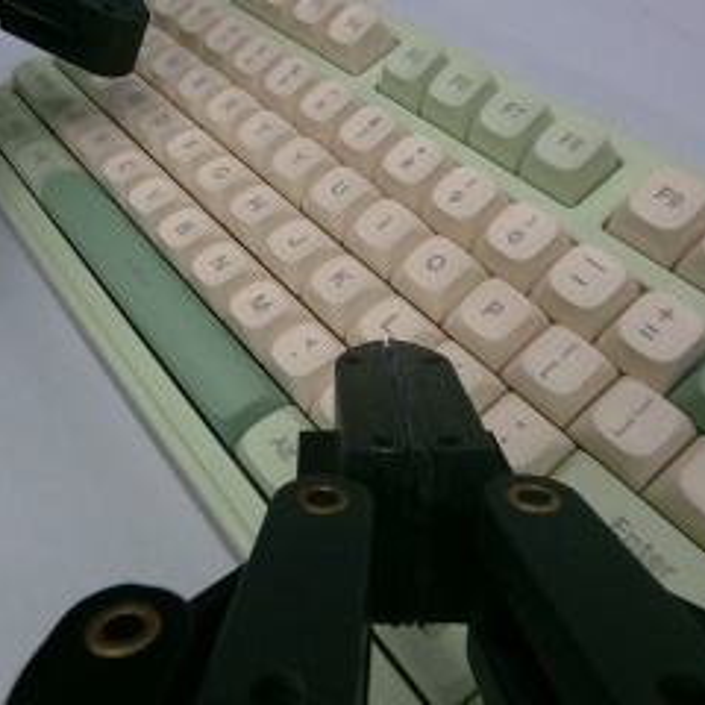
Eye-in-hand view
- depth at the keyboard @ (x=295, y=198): 18 cm
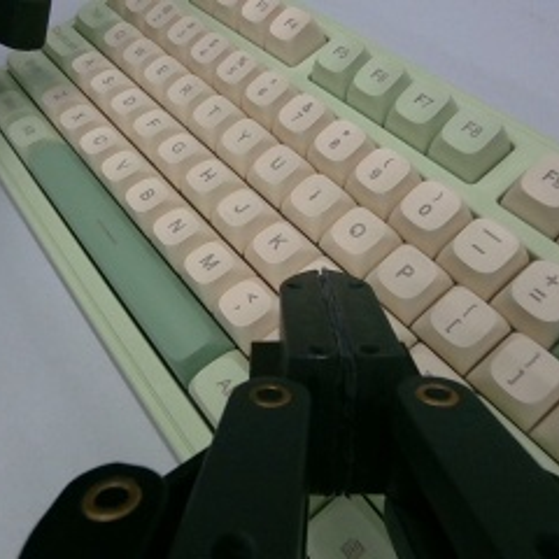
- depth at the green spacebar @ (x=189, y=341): 14 cm
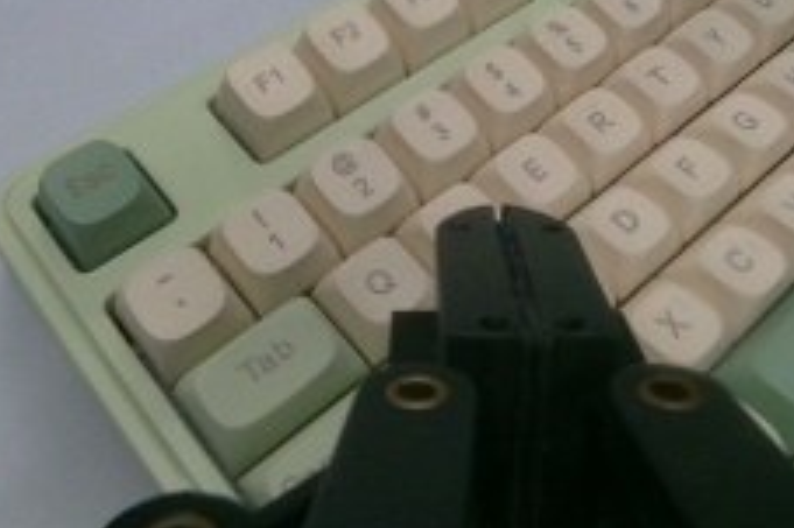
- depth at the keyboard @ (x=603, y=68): 15 cm
